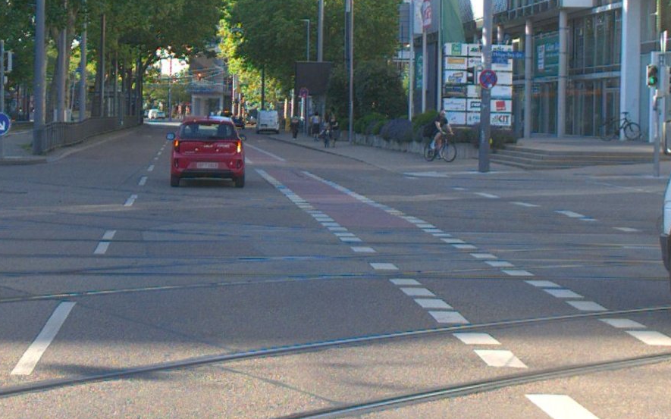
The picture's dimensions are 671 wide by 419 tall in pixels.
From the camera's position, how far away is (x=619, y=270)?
44.9 ft

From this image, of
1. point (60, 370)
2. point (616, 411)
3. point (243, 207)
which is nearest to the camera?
point (616, 411)

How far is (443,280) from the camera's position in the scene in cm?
1215

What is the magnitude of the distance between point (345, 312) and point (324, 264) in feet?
11.1

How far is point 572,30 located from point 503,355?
56.0 metres

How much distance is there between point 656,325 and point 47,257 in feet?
21.1

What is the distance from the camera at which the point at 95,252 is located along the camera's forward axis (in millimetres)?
13609

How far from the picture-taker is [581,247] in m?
15.8

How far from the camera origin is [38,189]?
24.5m

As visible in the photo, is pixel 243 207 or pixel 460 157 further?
pixel 460 157

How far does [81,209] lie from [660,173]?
70.8 feet

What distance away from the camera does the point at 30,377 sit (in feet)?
23.6

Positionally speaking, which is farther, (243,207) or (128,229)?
(243,207)

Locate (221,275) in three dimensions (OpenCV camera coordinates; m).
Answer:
(-1.12, 0.62, 12.03)

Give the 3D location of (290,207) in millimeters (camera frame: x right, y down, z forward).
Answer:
(-763, -22, 20945)

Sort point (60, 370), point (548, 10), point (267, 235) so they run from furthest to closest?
point (548, 10) → point (267, 235) → point (60, 370)

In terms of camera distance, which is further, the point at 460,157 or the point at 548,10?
the point at 548,10

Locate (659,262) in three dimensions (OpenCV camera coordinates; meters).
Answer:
(3.65, 0.56, 14.42)

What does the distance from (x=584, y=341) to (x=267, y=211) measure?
11.5m

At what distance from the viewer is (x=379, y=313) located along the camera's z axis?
9989 millimetres

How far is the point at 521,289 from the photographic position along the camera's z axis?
11.7 metres

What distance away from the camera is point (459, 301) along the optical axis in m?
10.8

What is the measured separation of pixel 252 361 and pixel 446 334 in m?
1.83
